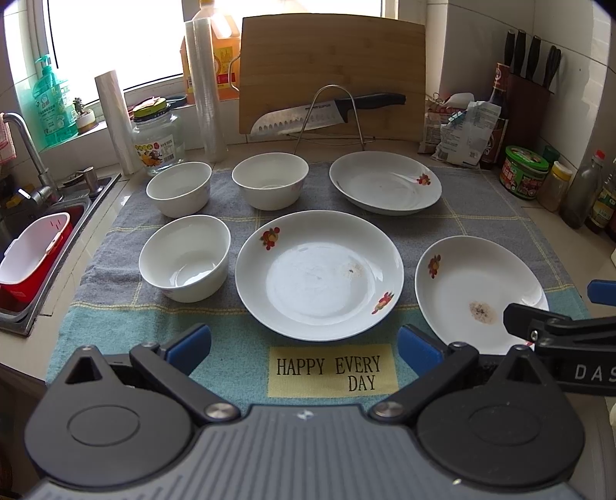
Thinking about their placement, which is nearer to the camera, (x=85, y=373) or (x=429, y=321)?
(x=85, y=373)

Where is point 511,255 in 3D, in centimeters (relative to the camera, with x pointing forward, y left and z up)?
(30.3, -27.0, 0.2)

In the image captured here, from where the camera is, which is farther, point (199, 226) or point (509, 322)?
point (199, 226)

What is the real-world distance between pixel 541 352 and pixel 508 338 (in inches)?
8.24

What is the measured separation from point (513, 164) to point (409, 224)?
0.296 metres

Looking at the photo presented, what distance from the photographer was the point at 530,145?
1.540 ft

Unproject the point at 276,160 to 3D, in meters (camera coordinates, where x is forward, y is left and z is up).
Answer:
(0.437, 0.045, 0.154)

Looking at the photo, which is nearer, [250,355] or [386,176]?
[250,355]

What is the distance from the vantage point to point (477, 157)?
0.487 metres

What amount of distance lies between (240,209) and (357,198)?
0.179 m

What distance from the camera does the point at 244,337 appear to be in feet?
0.911

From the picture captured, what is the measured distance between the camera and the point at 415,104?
457 mm

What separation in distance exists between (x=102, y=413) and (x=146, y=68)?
0.842 metres

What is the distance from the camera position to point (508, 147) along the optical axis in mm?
455

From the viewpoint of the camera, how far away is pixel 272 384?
24.3 cm

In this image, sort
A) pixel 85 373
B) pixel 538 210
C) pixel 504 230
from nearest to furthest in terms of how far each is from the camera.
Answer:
pixel 85 373
pixel 504 230
pixel 538 210

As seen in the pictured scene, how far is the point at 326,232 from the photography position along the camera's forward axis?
36.0 cm

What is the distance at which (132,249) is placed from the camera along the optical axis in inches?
14.58

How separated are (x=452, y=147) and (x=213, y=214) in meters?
0.477

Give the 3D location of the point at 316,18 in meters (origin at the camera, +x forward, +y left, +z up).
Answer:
(0.396, -0.021, 0.445)

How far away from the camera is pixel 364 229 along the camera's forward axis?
1.127ft

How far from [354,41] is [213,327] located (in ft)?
1.725

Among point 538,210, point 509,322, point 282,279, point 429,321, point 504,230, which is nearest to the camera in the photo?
point 509,322
